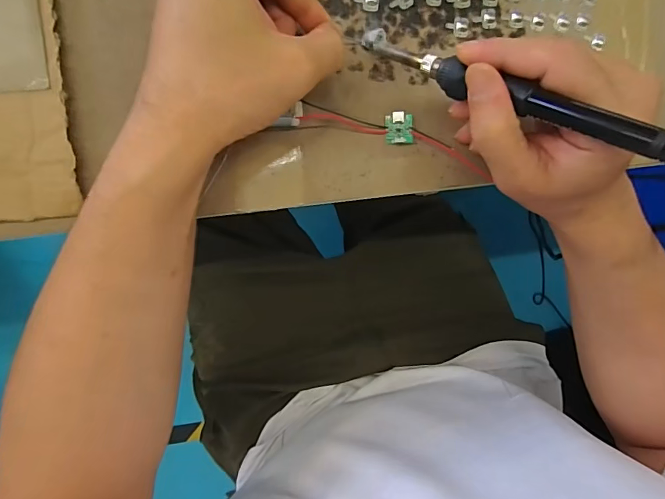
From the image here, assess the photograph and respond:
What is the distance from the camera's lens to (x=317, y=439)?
35.0 cm

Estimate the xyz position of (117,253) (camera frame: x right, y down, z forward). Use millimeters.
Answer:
(-108, 2, 217)

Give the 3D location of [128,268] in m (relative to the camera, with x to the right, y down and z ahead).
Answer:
(-0.106, 0.010, 0.223)

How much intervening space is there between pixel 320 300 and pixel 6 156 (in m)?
0.278

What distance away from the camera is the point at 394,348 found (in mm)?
400

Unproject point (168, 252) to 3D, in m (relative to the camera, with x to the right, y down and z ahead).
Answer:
(-0.091, 0.001, 0.237)

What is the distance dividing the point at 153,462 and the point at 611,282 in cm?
32.5

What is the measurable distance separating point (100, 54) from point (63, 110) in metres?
0.043

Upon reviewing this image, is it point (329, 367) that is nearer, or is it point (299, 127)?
point (299, 127)

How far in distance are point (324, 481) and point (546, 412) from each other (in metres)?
0.176

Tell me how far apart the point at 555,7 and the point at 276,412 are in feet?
1.388

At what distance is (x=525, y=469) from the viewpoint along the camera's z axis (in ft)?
0.821

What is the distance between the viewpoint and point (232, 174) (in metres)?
0.272

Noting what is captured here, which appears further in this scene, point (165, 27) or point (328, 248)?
point (328, 248)

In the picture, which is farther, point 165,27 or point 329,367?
point 329,367

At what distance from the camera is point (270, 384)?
1.422 ft

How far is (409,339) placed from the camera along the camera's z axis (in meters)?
0.410

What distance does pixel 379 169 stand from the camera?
27.8 centimetres

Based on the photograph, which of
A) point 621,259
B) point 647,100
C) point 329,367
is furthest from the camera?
point 329,367

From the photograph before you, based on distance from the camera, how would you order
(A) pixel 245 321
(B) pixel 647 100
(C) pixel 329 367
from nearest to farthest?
(B) pixel 647 100 → (C) pixel 329 367 → (A) pixel 245 321

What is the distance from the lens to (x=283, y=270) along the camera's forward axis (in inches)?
17.86

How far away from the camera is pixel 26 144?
25.7 cm
